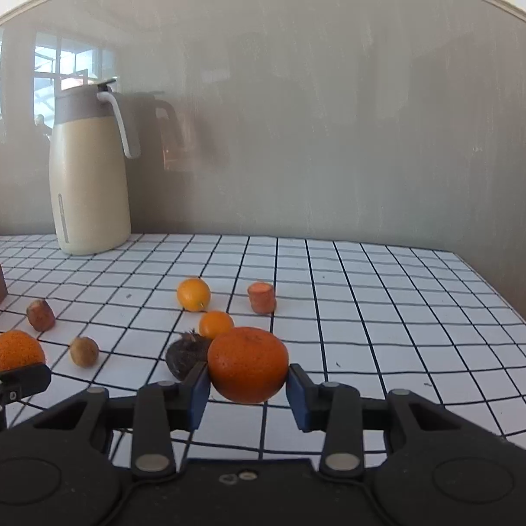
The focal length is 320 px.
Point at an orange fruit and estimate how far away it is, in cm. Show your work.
Location: (247, 360)
Endpoints: (208, 365), (288, 365)
Span in the image = 288 - 208 = 80 px
Real span ≈ 3.5 cm
Distance = focal length × real span / span in the image = 320 × 3.5 / 80 = 14.0 cm
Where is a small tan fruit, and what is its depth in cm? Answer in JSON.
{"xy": [84, 350], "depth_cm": 24.0}
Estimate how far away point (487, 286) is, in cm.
38.9
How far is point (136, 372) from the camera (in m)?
0.250
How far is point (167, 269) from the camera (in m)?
0.424
